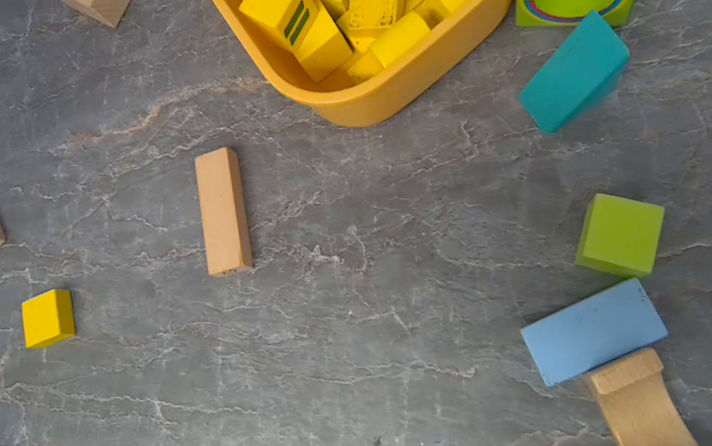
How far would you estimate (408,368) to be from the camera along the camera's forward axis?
0.957ft

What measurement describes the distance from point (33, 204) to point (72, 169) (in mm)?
40

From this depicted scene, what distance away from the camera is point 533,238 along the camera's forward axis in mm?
290

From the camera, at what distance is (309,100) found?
26.7 centimetres

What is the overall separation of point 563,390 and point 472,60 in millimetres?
182

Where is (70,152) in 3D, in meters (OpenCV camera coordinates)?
(-0.217, -0.050, 0.385)

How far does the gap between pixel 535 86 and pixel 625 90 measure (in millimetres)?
49

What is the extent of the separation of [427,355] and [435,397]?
0.021 m

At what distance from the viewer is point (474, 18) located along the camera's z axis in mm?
269

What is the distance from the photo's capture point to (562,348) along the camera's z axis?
261 mm

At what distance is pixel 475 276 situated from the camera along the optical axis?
0.962 ft

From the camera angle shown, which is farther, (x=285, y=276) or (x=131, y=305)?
(x=131, y=305)

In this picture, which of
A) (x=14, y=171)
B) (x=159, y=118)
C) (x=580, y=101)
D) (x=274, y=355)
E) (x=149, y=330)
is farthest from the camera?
(x=14, y=171)

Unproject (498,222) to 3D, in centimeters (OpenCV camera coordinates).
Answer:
(7.9, 0.0, 29.6)

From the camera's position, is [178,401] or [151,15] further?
[151,15]

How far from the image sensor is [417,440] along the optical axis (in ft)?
0.926

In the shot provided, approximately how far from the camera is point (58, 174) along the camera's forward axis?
1.260ft

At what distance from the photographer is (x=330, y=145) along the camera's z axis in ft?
1.087

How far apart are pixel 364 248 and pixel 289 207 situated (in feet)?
0.184

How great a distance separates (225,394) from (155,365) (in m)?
0.054

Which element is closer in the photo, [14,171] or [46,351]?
[46,351]

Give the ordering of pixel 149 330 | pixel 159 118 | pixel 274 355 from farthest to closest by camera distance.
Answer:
pixel 159 118, pixel 149 330, pixel 274 355

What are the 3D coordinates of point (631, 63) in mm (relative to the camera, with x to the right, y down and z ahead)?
(152, -82, 295)
